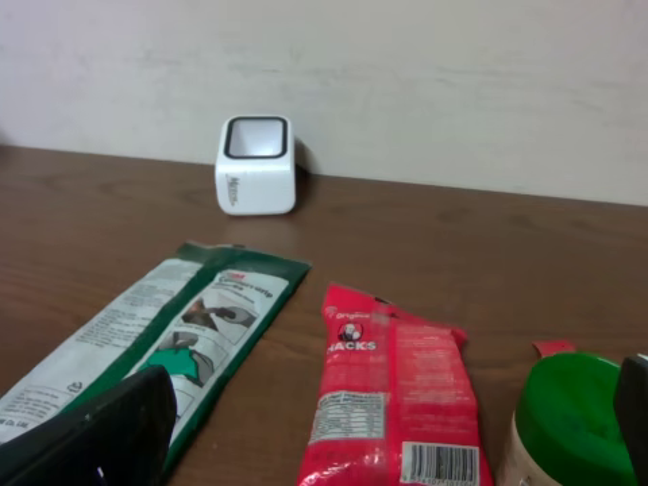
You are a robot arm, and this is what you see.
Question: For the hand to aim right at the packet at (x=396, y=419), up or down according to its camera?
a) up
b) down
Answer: b) down

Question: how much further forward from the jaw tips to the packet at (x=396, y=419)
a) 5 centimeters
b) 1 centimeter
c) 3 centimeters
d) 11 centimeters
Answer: d) 11 centimeters

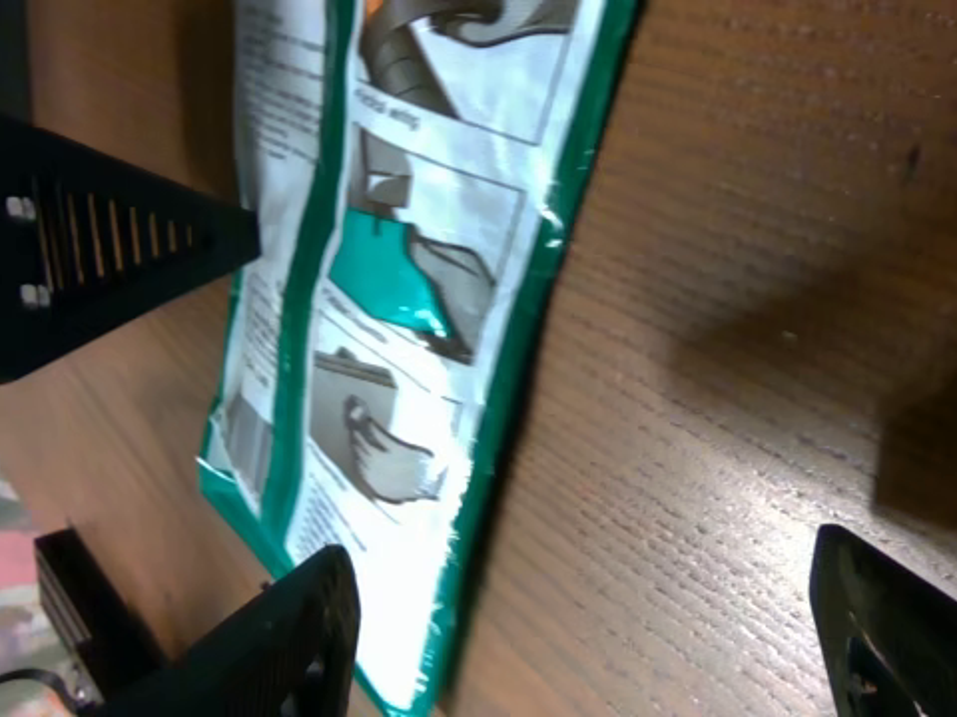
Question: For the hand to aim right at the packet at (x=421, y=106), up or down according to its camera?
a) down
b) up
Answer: b) up

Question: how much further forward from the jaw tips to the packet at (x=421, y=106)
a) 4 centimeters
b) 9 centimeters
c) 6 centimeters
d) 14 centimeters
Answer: b) 9 centimeters

